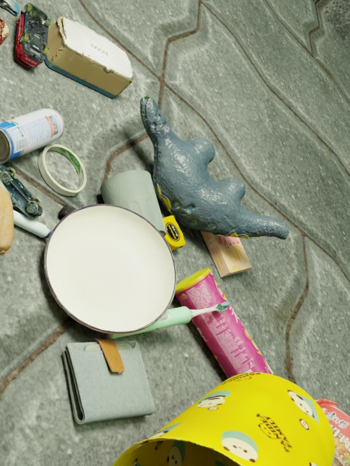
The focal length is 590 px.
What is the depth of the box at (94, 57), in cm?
106.3
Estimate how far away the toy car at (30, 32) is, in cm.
98.5
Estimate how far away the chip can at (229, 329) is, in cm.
96.3
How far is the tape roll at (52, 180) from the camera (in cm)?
91.5
